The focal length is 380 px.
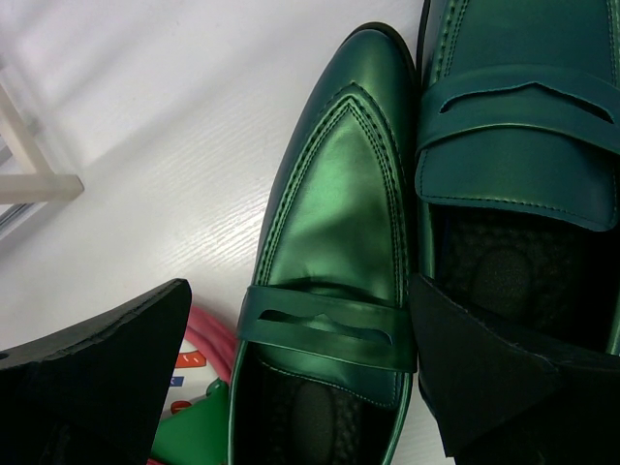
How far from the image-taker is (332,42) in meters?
0.23

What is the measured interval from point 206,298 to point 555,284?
0.22 meters

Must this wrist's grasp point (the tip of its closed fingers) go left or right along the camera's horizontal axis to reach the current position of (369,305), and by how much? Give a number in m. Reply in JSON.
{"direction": "right", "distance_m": 0.033}

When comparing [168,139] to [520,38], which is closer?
[520,38]

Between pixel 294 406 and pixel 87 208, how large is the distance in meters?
0.22

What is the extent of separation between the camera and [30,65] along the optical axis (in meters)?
0.29

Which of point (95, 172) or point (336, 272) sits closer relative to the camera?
point (336, 272)

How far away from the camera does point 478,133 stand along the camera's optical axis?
0.481 feet

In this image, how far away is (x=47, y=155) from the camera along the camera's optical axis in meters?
0.30

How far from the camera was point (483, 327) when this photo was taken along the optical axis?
0.09 metres

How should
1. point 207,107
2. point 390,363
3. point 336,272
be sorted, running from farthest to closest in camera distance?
point 207,107
point 336,272
point 390,363

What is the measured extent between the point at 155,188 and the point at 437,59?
0.21m

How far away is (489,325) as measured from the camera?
0.09m

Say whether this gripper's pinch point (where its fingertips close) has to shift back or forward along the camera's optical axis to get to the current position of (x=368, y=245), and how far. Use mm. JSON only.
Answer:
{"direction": "forward", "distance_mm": 43}

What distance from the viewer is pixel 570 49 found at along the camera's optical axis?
15.3 cm

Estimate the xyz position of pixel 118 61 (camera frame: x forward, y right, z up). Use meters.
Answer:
(0.271, -0.138, 0.124)

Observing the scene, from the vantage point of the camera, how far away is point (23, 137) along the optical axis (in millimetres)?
269

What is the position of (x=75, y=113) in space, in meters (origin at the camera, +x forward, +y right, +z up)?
(0.287, -0.180, 0.092)

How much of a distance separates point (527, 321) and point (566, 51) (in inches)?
4.87

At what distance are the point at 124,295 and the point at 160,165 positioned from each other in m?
0.11

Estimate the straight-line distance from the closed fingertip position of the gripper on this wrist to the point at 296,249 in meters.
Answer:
0.06

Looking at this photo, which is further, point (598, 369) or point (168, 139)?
point (168, 139)

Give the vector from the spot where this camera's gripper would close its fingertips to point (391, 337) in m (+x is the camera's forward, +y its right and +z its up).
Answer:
(0.031, 0.043, -0.029)

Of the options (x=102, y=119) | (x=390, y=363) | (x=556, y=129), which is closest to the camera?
(x=556, y=129)

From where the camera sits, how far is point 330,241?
198 millimetres

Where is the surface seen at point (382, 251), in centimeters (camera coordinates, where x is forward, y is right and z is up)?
(19.0, 3.5, -0.8)

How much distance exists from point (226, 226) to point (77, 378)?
0.20 metres
